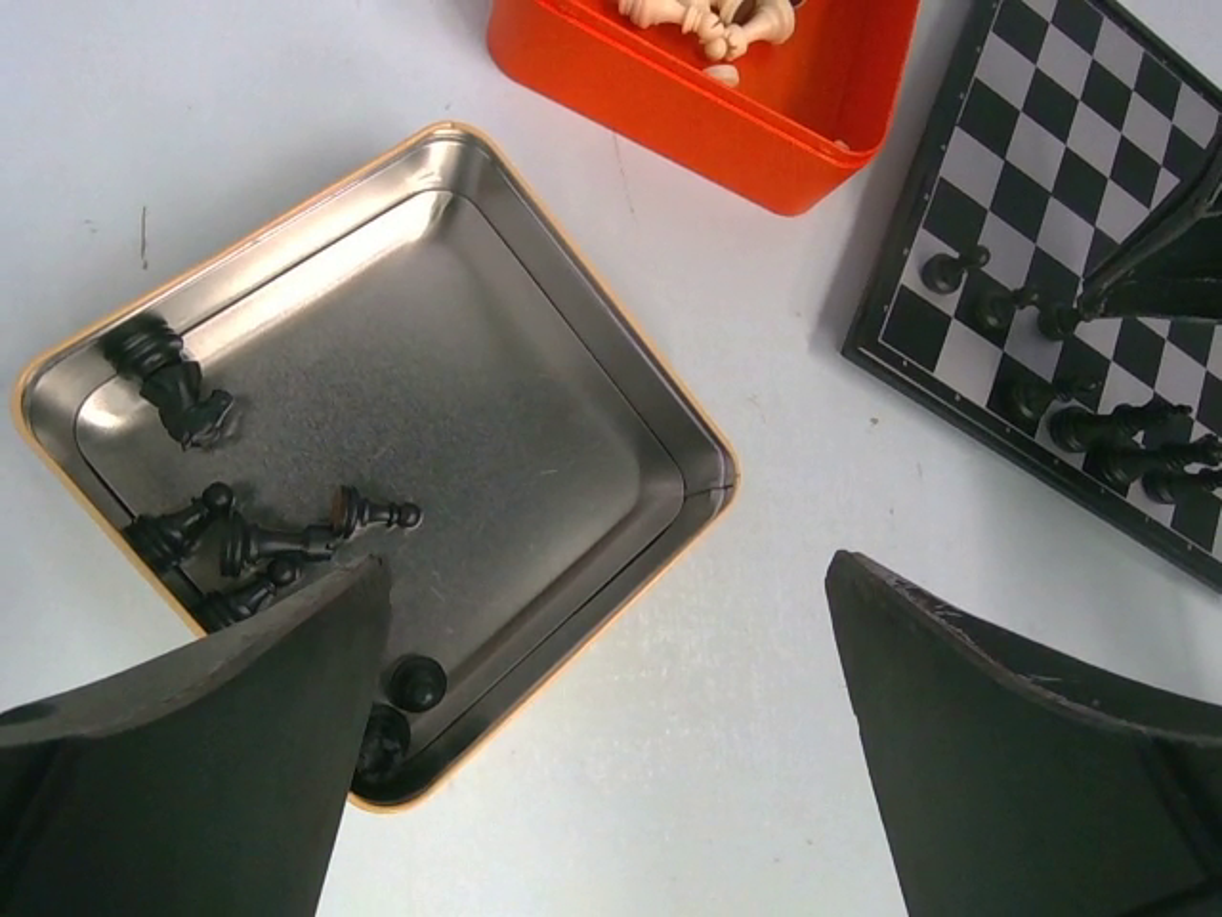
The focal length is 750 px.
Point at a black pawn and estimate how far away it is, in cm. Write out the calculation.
Pixel: (163, 539)
Endpoints: (141, 557), (216, 482)
Span in pixels = sqrt((216 - 141)^2 + (557 - 482)^2) = 106 px
Real span: about 3.4 cm
Distance from the camera = focal length * real span / span in pixels = 750 * 3.4 / 106 = 24.1 cm
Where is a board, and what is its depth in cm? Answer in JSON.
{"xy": [1066, 123], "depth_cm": 43.2}
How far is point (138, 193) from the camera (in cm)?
28.5
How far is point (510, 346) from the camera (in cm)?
32.0
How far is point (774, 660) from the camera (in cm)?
34.8
